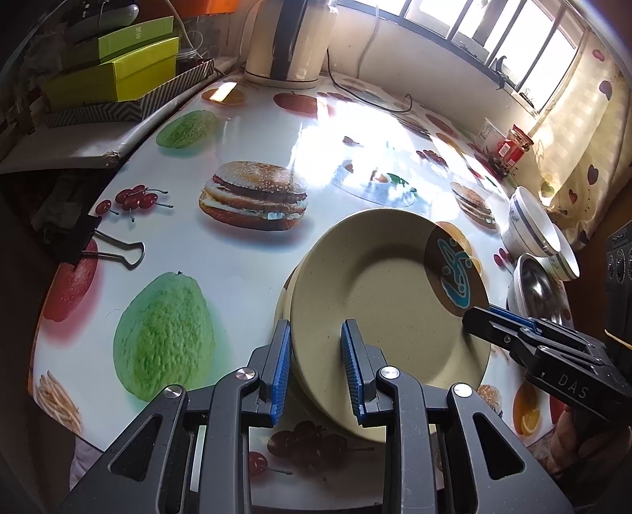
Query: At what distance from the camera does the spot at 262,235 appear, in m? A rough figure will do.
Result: ~0.18 m
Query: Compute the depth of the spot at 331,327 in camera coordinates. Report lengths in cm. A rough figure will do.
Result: ~13 cm
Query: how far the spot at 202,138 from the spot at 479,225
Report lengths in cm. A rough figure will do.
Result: ~37 cm
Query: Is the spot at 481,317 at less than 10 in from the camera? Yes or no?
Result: yes
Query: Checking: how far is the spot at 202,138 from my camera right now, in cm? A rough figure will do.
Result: ~23 cm
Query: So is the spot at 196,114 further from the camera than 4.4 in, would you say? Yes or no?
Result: yes
